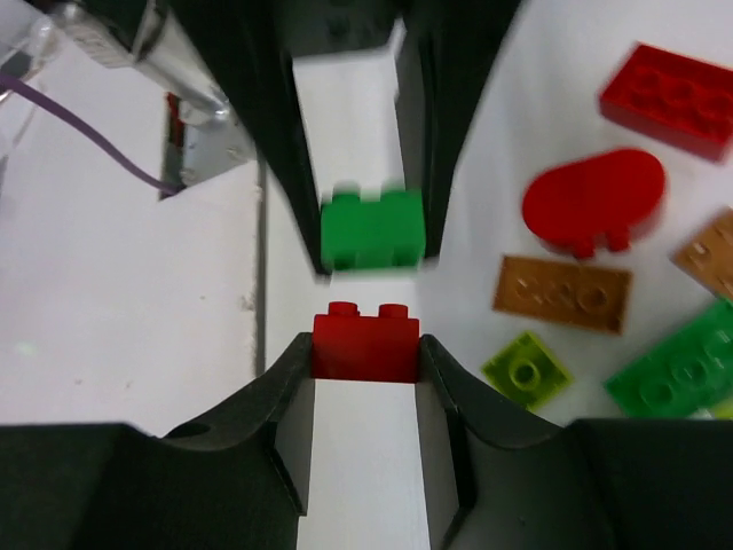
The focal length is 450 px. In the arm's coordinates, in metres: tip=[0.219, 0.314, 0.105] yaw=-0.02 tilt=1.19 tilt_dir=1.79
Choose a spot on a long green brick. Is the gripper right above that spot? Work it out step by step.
Long green brick: at (683, 377)
Going straight down, the gripper lands at: (366, 346)
Offset right in the picture ≈ 0.093 m
Offset up in the picture ≈ -0.008 m
Picture right, in the arm's axes = (cos(yaw), sin(yaw)) = (cos(-0.02), sin(-0.02)) = (1.000, -0.020)
Picture up, in the arm's axes = (-sin(yaw), cos(yaw)) = (0.020, 1.000)
Move = offset right × picture right + offset up × picture up = 0.093 × (1.000, -0.020) + (-0.008) × (0.020, 1.000) = (0.093, -0.010) m
Goal = tip + move = (0.219, 0.314) + (0.093, -0.010) = (0.312, 0.304) m
Length of the move = √(0.093² + (-0.010)²) = 0.094 m
Lined up (within 0.02 m)? 0.094 ≥ 0.02, so no
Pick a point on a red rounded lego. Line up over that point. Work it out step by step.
Red rounded lego: at (589, 203)
Going straight down, the gripper lands at: (366, 346)
Offset right in the picture ≈ 0.068 m
Offset up in the picture ≈ 0.071 m
Picture right, in the arm's axes = (cos(yaw), sin(yaw)) = (cos(-0.02), sin(-0.02)) = (1.000, -0.020)
Picture up, in the arm's axes = (-sin(yaw), cos(yaw)) = (0.020, 1.000)
Move = offset right × picture right + offset up × picture up = 0.068 × (1.000, -0.020) + 0.071 × (0.020, 1.000) = (0.069, 0.070) m
Goal = tip + move = (0.219, 0.314) + (0.069, 0.070) = (0.288, 0.384) m
Length of the move = √(0.069² + 0.070²) = 0.098 m
Lined up to begin with (within 0.02 m)? 0.098 ≥ 0.02, so no
